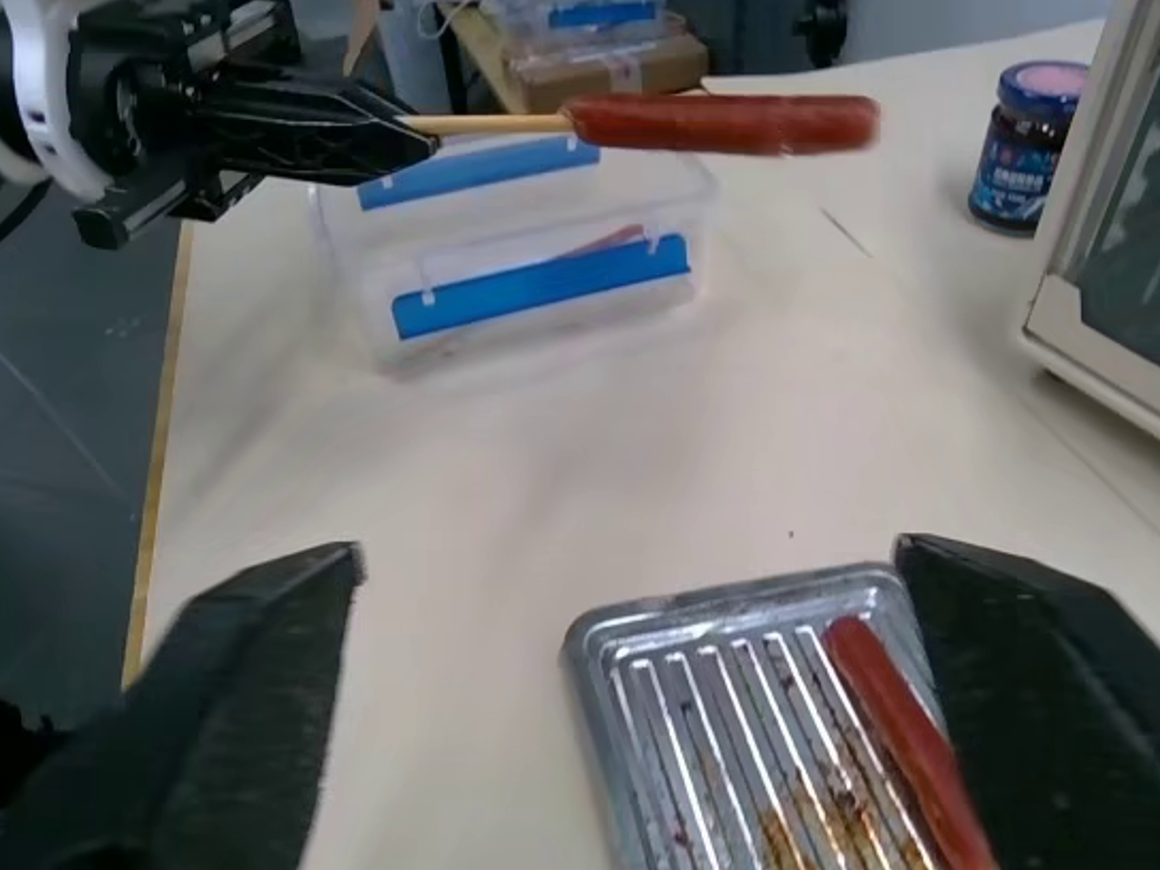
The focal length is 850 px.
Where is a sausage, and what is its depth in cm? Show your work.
Position in the image: (743, 124)
Edges: (572, 123), (877, 126)
Size in pixels = sqrt((877 - 572)**2 + (126 - 123)**2) = 305 px
Real size ~ 9.2 cm
Distance = focal length * real size / size in pixels = 850 * 9.2 / 305 = 25.6 cm
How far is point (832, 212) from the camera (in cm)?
54.4
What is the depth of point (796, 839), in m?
0.260
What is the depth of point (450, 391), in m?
0.432
